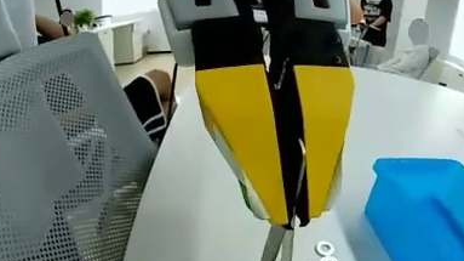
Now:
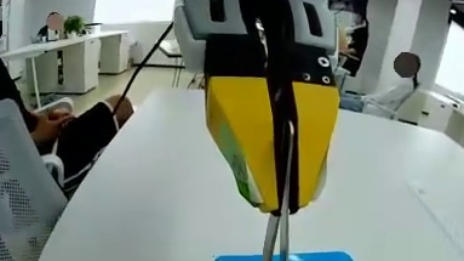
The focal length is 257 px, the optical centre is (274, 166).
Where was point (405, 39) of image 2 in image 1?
[418, 10]
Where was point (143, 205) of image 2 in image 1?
hidden
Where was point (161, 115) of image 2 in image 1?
hidden
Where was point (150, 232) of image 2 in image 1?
hidden
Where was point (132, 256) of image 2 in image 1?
hidden
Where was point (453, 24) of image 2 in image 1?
out of view
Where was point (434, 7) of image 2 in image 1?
out of view
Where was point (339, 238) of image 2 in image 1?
hidden
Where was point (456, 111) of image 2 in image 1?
out of view
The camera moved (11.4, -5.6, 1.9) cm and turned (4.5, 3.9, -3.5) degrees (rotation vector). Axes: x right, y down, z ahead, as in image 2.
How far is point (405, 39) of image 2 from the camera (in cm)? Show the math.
In image 1: (418, 10)
Lens distortion: too large to triangulate
Depth by eye ≈ 342.8 cm
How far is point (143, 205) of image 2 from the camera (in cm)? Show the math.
In image 1: hidden, so can't triangulate
Depth by eye ≈ 28.5 cm
